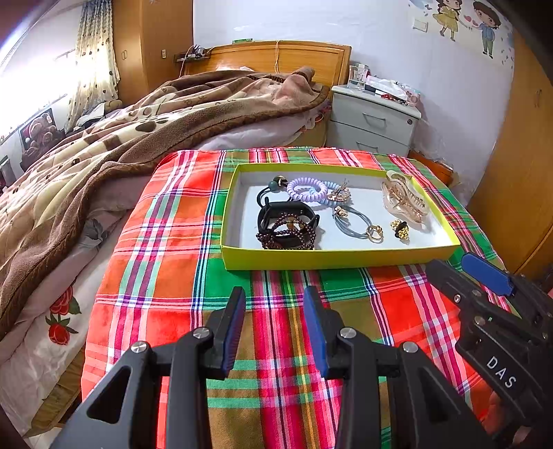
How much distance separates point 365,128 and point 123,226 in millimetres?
943

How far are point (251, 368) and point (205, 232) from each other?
0.151 meters

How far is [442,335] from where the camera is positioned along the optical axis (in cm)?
14.8

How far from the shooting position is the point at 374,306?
6.86 inches

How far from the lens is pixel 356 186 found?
299 millimetres

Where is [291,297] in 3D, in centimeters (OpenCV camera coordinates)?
(1.6, 5.3, 18.3)

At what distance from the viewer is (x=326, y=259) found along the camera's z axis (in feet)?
0.608

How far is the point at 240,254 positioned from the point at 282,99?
2.595 feet

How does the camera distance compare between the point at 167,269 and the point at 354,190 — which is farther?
the point at 354,190

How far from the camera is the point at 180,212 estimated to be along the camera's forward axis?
25.2 cm

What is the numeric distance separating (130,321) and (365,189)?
0.344 metres

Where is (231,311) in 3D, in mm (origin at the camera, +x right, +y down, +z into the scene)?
(-20, 35, 95)

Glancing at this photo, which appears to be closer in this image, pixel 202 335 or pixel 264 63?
pixel 202 335

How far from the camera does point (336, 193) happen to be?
0.832 ft

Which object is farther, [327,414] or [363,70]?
[363,70]

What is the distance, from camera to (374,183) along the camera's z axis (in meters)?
0.296

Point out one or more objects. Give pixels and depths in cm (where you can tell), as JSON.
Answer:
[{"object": "purple coil tie", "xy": [306, 188]}, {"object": "yellow-rimmed tray", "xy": [339, 257], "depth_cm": 18.5}, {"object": "black band", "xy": [286, 226]}, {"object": "small gold-and-black clip", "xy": [400, 229], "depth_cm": 22.7}, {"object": "plaid cloth", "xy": [166, 241], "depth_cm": 21.8}, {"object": "wooden wardrobe", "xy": [518, 180]}]

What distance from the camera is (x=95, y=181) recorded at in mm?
294
